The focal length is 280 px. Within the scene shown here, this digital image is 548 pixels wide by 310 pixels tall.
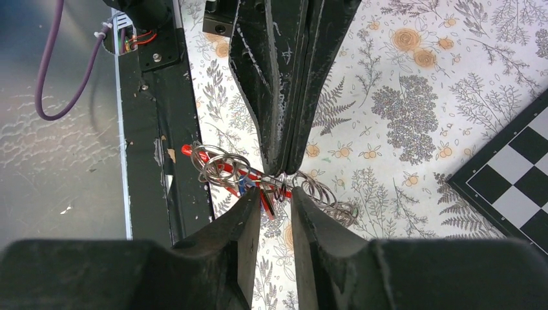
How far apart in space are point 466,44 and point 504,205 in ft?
0.764

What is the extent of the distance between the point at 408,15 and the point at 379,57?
0.087 metres

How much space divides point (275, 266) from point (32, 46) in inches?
23.69

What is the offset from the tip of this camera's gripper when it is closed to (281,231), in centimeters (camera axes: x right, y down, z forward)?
(0.7, 7.9, 22.0)

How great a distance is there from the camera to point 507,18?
1.311 feet

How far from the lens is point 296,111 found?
0.122 metres

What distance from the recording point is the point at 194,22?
48.2 centimetres

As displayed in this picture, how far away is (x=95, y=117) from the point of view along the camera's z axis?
45.9cm

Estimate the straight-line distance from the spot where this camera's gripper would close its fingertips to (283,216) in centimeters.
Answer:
23.3

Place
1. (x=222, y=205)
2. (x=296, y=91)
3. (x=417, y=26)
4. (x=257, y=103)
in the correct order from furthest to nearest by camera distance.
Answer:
(x=417, y=26) → (x=222, y=205) → (x=257, y=103) → (x=296, y=91)

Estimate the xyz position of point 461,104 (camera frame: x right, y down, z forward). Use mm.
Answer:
(251, -74, 377)

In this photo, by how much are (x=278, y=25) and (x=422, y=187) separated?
1.054 feet

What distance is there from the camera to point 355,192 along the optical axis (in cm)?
36.8

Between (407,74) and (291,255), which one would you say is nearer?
(291,255)

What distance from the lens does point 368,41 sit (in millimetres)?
423

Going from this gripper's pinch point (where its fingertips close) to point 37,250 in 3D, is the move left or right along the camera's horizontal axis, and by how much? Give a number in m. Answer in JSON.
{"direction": "left", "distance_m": 0.028}

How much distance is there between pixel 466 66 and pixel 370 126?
0.160 m

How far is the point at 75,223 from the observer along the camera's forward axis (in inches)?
16.31

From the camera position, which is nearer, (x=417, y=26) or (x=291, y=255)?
(x=291, y=255)

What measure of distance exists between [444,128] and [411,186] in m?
0.094

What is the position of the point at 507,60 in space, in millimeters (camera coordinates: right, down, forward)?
(321, -136, 384)

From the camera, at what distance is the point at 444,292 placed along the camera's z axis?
3.0 centimetres

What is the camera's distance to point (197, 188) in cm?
40.1

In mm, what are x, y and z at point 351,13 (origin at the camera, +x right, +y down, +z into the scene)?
(32, -61, 117)

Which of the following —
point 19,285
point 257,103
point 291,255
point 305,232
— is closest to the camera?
point 19,285

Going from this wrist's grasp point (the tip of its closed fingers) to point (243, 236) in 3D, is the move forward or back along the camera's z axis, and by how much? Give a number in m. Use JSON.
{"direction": "back", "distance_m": 0.067}

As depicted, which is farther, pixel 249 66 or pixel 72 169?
pixel 72 169
